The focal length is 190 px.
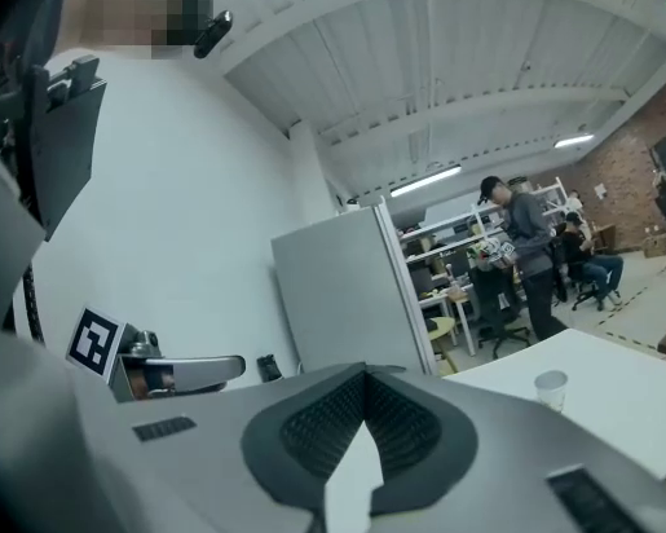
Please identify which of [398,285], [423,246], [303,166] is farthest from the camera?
[423,246]

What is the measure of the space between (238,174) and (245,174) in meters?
0.056

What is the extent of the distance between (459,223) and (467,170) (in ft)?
3.445

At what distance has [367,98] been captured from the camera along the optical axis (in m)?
1.607

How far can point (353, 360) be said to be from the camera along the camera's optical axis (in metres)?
0.774

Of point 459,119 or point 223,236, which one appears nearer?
point 223,236

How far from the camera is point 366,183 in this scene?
10.679ft

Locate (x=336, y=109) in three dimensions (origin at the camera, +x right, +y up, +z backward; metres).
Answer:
(-0.011, 1.616, -1.701)

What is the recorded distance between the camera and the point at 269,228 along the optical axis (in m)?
1.126

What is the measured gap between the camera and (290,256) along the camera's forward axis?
0.880 metres

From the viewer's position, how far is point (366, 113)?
1.789 m

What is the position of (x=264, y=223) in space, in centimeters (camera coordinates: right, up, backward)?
(-39.5, 24.6, -109.8)

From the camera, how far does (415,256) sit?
326.3cm

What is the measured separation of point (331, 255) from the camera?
0.836 metres

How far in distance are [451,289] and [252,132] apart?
2.877m

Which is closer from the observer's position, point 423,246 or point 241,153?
point 241,153

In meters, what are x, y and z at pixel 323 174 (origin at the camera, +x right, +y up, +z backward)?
(-0.095, 0.820, -1.650)

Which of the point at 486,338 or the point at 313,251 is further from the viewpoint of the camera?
the point at 486,338

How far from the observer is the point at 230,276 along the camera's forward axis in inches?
30.71

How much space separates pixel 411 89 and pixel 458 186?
247.8cm

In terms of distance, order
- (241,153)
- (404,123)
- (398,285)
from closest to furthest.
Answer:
1. (398,285)
2. (241,153)
3. (404,123)

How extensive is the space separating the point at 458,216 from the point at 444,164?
1041 mm

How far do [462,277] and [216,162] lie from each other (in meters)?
3.146
